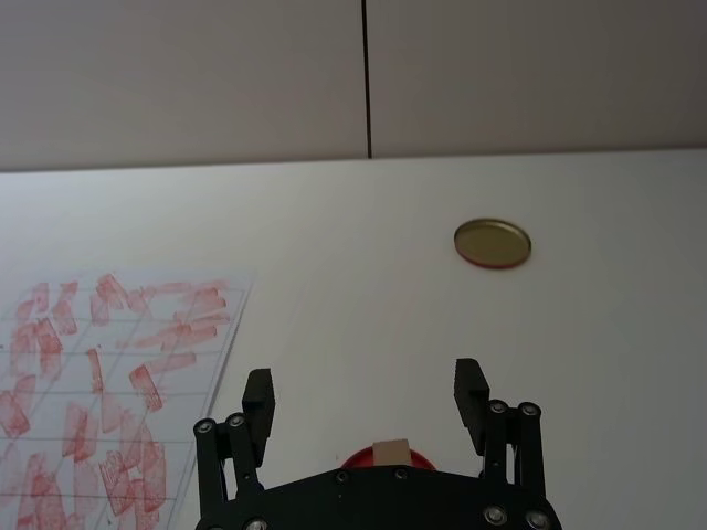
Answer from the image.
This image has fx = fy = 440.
Am I right that the brass-coloured disc is wider than 30 mm?
A: No
B: Yes
B
Can you tell how far the brass-coloured disc is from the camera?
A: 400 mm
B: 1266 mm
C: 711 mm
D: 2253 mm
A
Please tell me the depth of the paper as seen from the camera.
A: 503 mm
B: 764 mm
C: 332 mm
D: 219 mm
C
